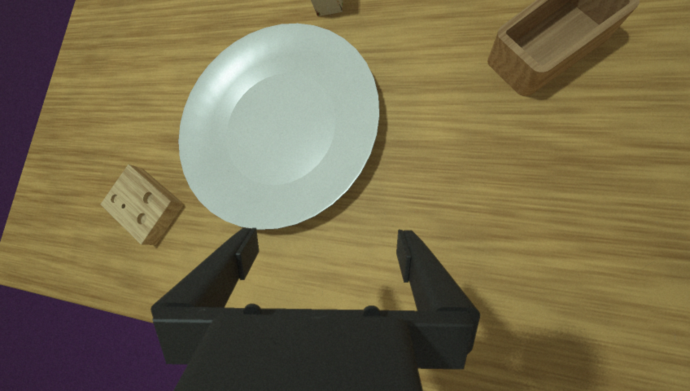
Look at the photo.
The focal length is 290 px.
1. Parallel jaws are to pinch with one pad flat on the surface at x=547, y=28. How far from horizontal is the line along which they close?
around 90°
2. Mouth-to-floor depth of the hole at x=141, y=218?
around 5mm
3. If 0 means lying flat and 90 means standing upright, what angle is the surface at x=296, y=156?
around 0°
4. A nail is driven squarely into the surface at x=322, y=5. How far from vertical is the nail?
around 90°
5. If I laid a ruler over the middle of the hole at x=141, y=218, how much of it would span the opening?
around 14mm
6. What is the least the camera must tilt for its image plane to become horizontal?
around 17°
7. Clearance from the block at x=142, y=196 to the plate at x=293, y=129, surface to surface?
around 31mm
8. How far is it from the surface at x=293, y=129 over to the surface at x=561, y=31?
around 296mm
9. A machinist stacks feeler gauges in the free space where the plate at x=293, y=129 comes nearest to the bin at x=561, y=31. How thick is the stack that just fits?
around 119mm
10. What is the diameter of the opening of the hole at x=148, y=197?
around 15mm
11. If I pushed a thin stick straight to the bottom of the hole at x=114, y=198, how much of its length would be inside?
around 4mm
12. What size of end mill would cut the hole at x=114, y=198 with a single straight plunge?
around 11mm
